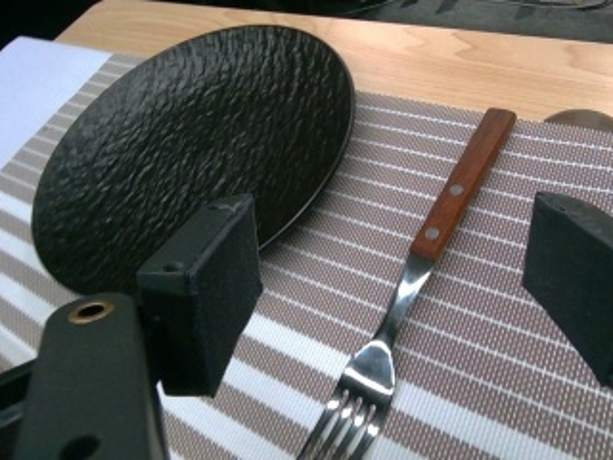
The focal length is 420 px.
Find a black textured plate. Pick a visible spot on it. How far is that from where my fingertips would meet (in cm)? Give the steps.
Where the fingertips would meet: at (395, 261), depth ≈ 11.2 cm
Black textured plate: at (221, 121), depth ≈ 26.9 cm
Ahead = object depth − fingertip depth = 26.9 − 11.2 = 15.7 cm
Right of the fingertips ≈ -10.1 cm
Down from the fingertips ≈ -7.9 cm
Straight-line distance = √(ahead² + right² + down²) = √(15.7² + (-10.1)² + (-7.9)²) = 20.3 cm
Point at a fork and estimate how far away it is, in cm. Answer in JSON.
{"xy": [347, 426], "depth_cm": 16.7}
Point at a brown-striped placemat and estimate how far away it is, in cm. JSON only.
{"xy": [500, 397], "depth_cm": 15.9}
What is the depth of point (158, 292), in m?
0.070
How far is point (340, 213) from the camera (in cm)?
22.1
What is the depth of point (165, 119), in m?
0.283
